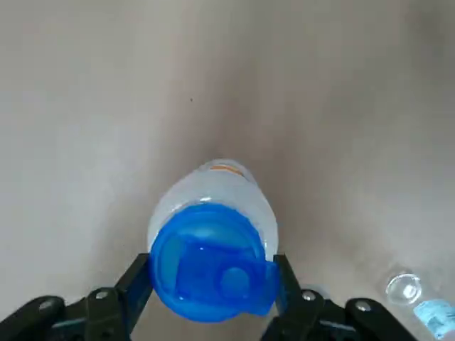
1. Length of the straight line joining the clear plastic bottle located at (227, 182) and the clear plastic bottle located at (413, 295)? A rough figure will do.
Roughly 43 cm in a straight line.
